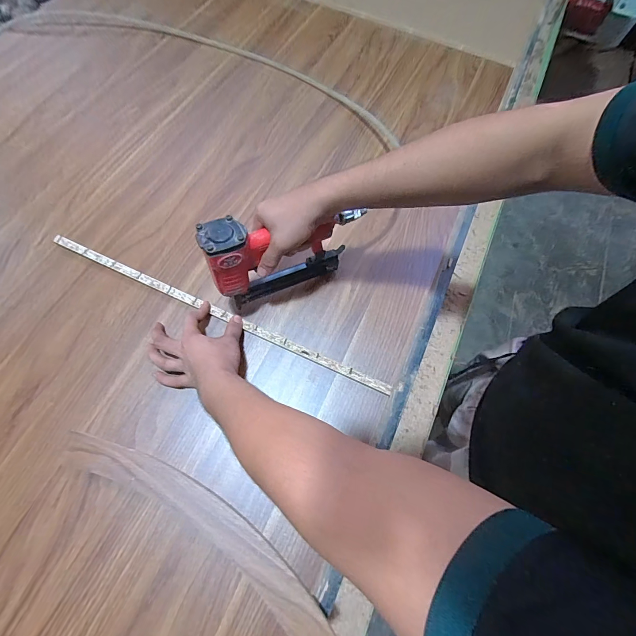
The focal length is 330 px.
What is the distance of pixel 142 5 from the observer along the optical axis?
938 mm

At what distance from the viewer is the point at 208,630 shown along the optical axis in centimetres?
41.0

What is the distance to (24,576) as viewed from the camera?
41.9 centimetres

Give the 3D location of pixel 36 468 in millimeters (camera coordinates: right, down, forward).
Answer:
(-400, 213, 463)

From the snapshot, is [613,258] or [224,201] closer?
[224,201]

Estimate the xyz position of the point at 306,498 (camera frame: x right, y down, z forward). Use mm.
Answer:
(-8, 124, 224)

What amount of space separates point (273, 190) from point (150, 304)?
0.341 meters

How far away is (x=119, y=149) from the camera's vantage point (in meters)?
0.702

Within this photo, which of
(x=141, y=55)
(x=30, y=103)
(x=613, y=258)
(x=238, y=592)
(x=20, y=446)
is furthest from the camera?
(x=613, y=258)

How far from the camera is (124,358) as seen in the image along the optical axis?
535 millimetres

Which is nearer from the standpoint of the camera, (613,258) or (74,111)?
(74,111)

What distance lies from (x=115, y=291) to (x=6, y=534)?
371 millimetres

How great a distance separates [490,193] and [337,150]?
458mm

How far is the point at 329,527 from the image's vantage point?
0.205 metres

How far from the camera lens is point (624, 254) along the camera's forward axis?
1.592 metres

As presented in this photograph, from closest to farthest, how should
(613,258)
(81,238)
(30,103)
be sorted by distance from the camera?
(81,238), (30,103), (613,258)

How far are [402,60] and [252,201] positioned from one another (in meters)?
0.599

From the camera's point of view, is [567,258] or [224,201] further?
[567,258]

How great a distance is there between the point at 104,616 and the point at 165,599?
7.6 cm

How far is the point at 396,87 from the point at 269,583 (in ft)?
3.406

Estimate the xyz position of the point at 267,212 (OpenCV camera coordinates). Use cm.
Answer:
(-6.8, -14.2, 43.9)

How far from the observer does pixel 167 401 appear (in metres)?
0.515

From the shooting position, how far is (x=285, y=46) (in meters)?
0.984
